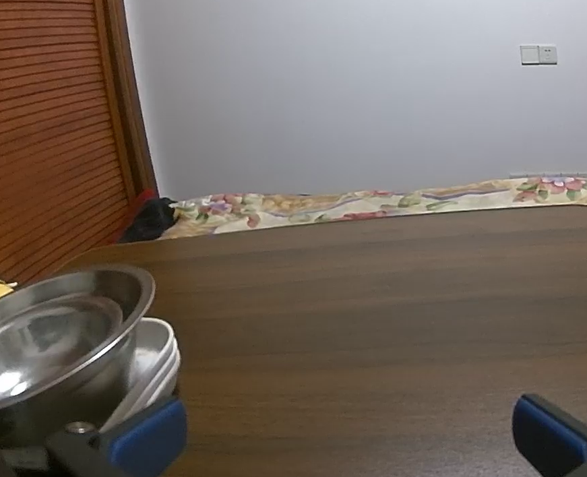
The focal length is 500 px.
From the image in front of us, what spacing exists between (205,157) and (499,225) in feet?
6.842

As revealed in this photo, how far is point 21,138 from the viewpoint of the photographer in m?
1.055

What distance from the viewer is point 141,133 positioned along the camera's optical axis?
2.352m

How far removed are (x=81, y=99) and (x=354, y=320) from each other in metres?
1.215

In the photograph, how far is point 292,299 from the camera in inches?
15.54

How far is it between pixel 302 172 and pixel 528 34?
3.907ft

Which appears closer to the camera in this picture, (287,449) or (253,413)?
(287,449)

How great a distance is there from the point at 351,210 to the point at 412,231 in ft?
3.113

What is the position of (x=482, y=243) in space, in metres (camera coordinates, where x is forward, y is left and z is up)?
(0.433, -0.170, -0.003)

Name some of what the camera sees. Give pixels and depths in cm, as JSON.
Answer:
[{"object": "desk", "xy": [416, 312], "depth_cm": 33.9}]

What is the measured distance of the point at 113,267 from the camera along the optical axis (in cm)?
32.2

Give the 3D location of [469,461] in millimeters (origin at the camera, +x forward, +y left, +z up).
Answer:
(200, -78, -100)

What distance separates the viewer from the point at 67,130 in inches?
48.12

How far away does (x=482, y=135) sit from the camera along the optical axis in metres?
2.031

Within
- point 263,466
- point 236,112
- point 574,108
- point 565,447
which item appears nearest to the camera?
point 565,447

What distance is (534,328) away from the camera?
0.955 ft

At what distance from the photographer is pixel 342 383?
278 millimetres
